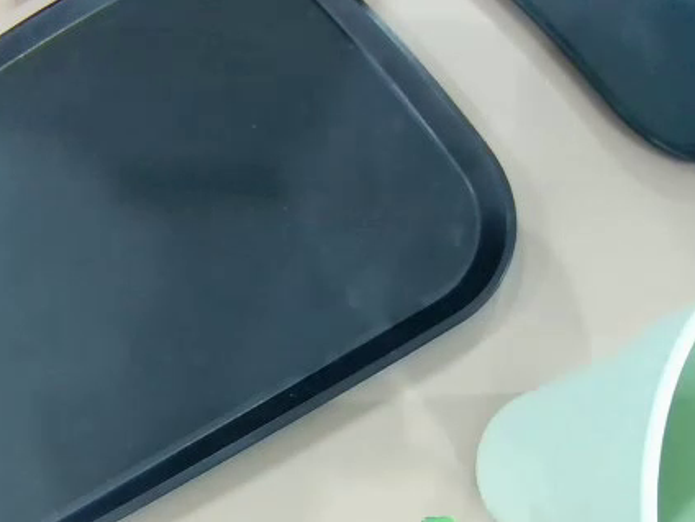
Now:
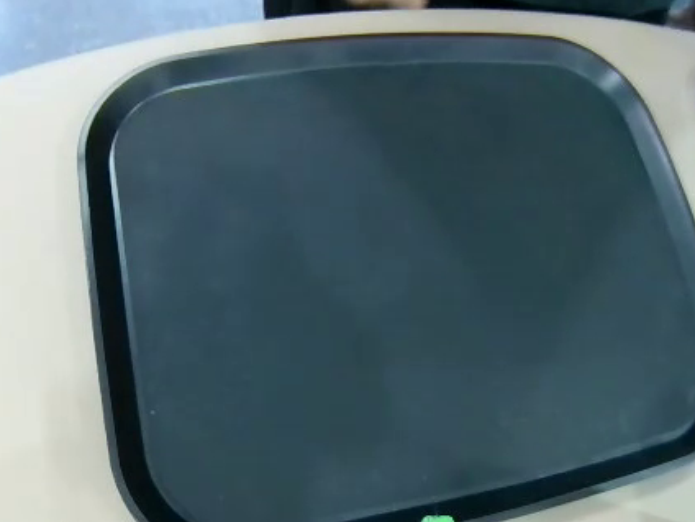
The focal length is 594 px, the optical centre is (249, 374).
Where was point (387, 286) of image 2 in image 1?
[45, 271]
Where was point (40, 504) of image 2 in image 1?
out of view
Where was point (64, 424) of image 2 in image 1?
out of view
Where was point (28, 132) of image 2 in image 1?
out of view
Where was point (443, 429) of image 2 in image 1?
[134, 390]
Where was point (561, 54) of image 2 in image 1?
out of view
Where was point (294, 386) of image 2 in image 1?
out of view
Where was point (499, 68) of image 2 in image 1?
out of view
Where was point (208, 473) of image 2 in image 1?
out of view
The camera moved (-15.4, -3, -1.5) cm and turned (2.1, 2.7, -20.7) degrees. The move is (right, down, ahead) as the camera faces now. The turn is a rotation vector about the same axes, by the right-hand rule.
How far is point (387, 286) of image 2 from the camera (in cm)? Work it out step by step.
Same point in image 1: (45, 271)
Lens distortion: too large to triangulate
Depth ≈ 28.0 cm
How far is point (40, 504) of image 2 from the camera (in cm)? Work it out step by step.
Same point in image 1: out of view, so can't triangulate
Depth ≈ 26.5 cm
